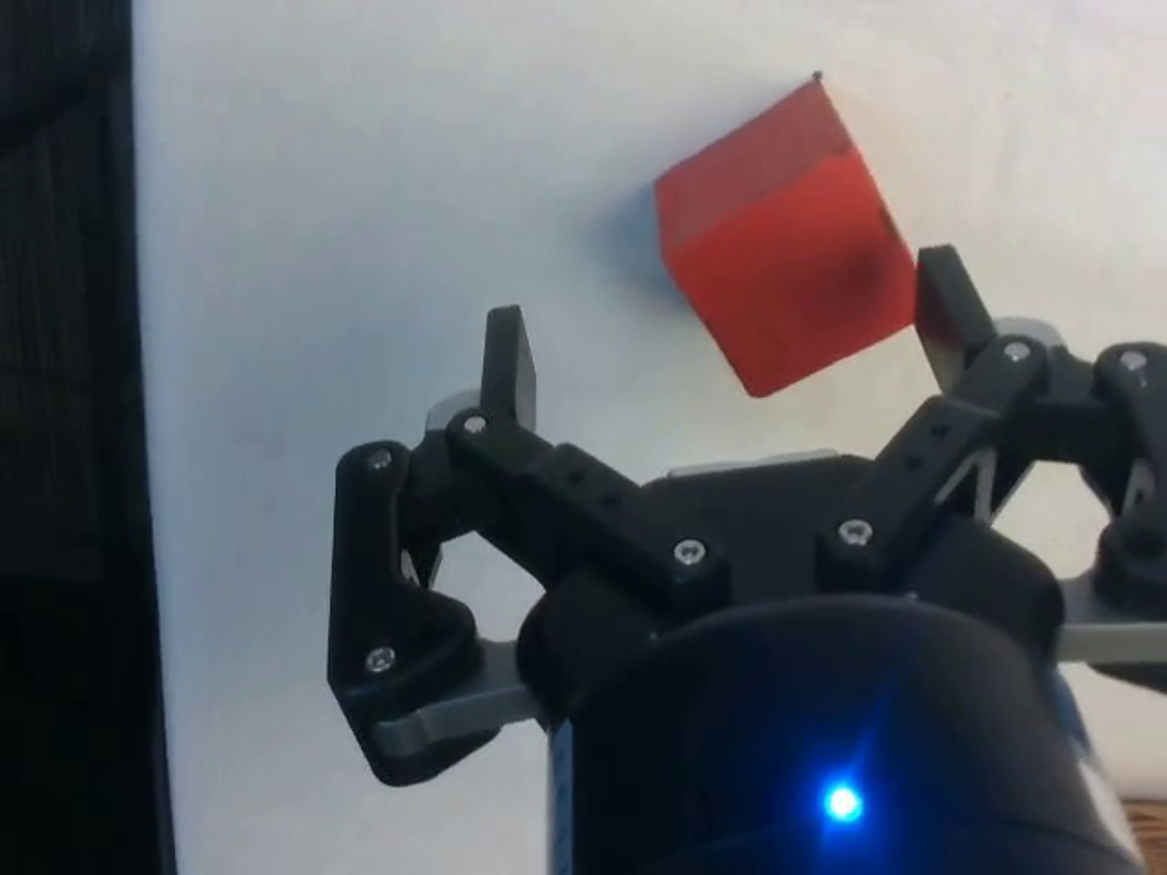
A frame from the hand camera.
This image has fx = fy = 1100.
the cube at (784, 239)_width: 1.9 inches
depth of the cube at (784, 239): 9.9 inches
